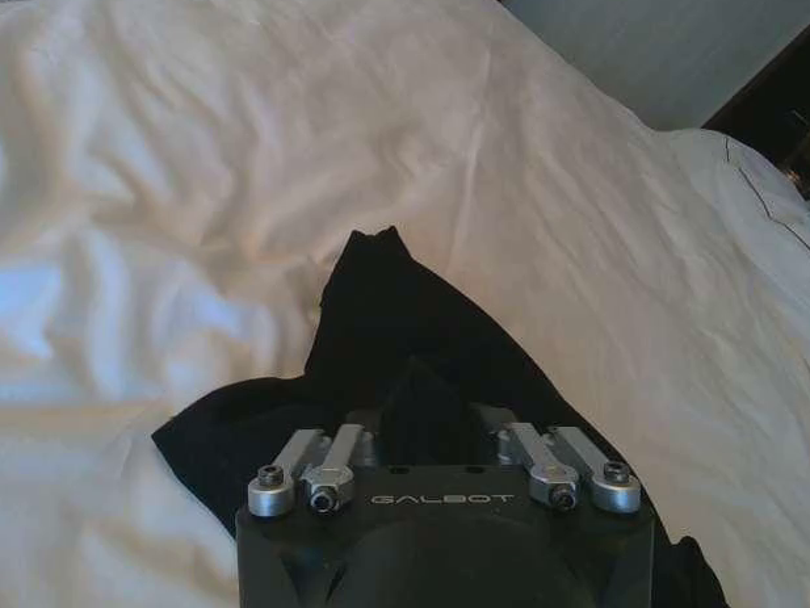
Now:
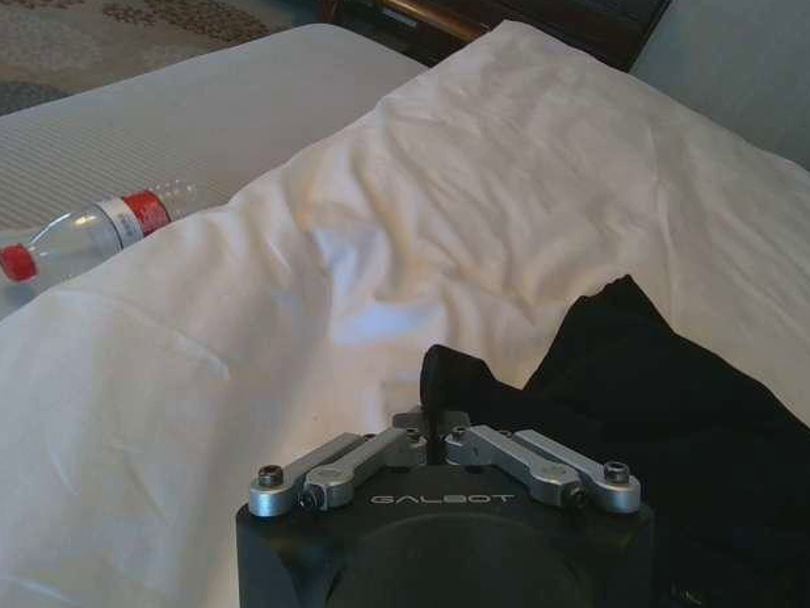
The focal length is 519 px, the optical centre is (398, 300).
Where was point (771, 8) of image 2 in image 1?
out of view
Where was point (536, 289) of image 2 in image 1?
[266, 238]
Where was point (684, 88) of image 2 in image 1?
[554, 24]
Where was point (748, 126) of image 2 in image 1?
[607, 73]
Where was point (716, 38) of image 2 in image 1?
out of view
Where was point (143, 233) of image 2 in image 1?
out of view
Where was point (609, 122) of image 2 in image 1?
[443, 39]
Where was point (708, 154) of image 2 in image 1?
[547, 91]
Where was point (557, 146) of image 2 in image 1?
[366, 57]
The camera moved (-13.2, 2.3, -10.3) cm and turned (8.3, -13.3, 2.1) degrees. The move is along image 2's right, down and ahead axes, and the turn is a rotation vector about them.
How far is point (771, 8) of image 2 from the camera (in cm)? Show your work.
Match in image 1: out of view, so can't triangulate
Estimated depth ≈ 261.0 cm
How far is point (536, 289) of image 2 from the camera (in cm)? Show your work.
Match in image 1: (266, 238)
Lens distortion: small
Corrected for the turn = (266, 238) rotated by (-8.3, 13.3, -2.1) degrees = (389, 317)
Shift in x = 389 - 536 = -147 px
Pixels from centre = 389 - 398 = -9 px
Depth = (focal length · move right - pixels from centre · move ahead) / shift = (519 · (-13.2) - (-9) · (-10.3)) / (-147) = (-6850.8 - 92.7) / (-147) = -6943.5 / (-147) = 47.2 cm
